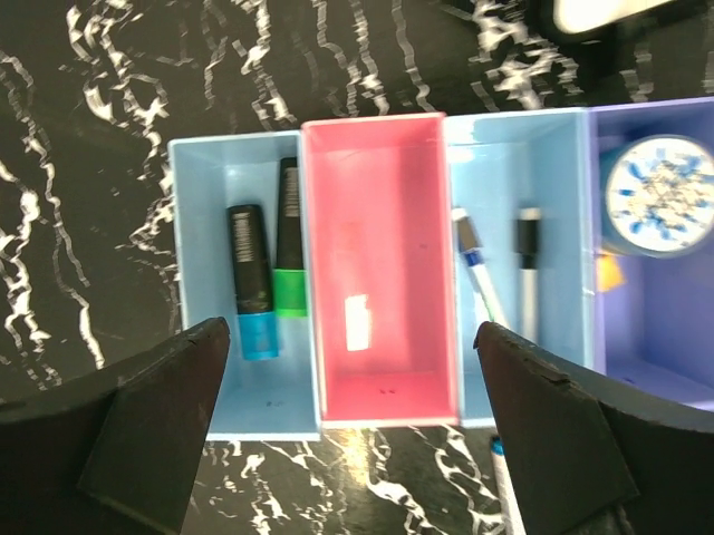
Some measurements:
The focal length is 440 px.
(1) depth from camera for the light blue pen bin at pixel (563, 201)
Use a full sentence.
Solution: Relative to the camera, the light blue pen bin at pixel (563, 201) sits at a depth of 0.250 metres.
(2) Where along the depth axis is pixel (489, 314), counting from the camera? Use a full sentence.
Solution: From where the picture was taken, pixel (489, 314) is about 0.304 metres away.
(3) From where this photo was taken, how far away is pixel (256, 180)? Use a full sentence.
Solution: From the lens, pixel (256, 180) is about 0.302 metres away.
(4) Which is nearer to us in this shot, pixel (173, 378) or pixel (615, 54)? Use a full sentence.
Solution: Of pixel (615, 54) and pixel (173, 378), the one nearer the lens is pixel (173, 378).
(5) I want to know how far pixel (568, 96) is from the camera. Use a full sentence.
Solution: From where the picture was taken, pixel (568, 96) is about 0.294 metres away.
